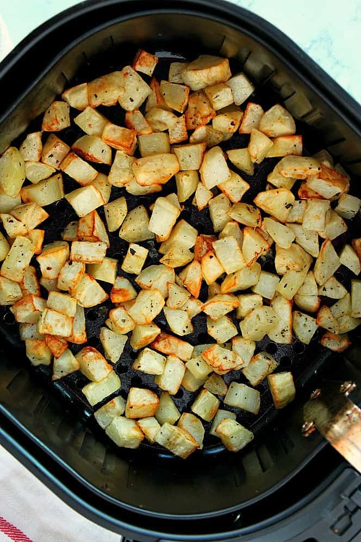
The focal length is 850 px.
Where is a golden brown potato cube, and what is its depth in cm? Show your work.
Position in the image: (206, 72)
Opposite edges: (182, 78), (229, 66)
Span in pixels = sqrt((229 - 182)^2 + (78 - 66)^2) = 49 px
True span: about 2.7 cm
Depth = focal length * true span / span in pixels = 850 * 2.7 / 49 = 46.8 cm
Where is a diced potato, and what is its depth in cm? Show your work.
Position in the image: (132, 90)
Opposite edges: (130, 66), (134, 110)
Span in pixels = sqrt((134 - 130)^2 + (110 - 66)^2) = 44 px
True span: about 2.5 cm
Depth = focal length * true span / span in pixels = 850 * 2.5 / 44 = 48.3 cm
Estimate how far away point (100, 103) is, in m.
0.493
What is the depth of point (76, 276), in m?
0.490
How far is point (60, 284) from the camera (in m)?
0.496
